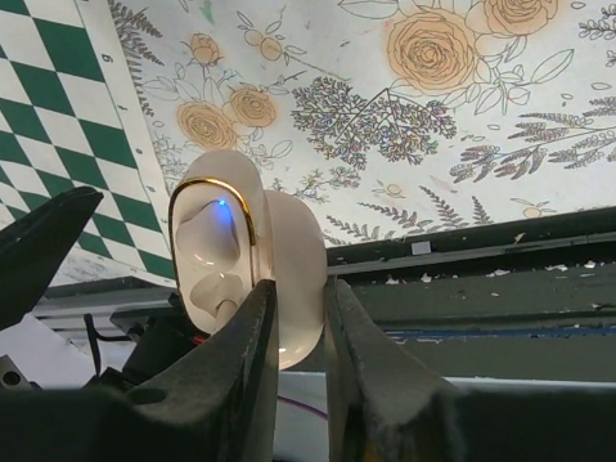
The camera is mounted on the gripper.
**Question:** Is it the case that pixel [228, 52] is closer to the camera than pixel [103, 331]? Reply YES or NO.
**Answer:** YES

**Question:** Guess how far pixel [431, 107] is from the lens. Use cm.
**Answer:** Close to 26.0 centimetres.

**Question:** depth check: pixel [367, 267] beyond pixel [414, 79]? Reply YES or NO.
**Answer:** YES

**Question:** How far is it from pixel [103, 331] over to pixel [351, 211]? Use cm.
**Answer:** approx 46.7 centimetres

**Question:** Pixel [235, 124] — depth? Use cm.
**Answer:** The camera is 31.8 centimetres from pixel [235, 124].

**Question:** Give me the range from the camera to pixel [351, 211]. Use cm.
**Answer:** The depth is 34.0 centimetres.

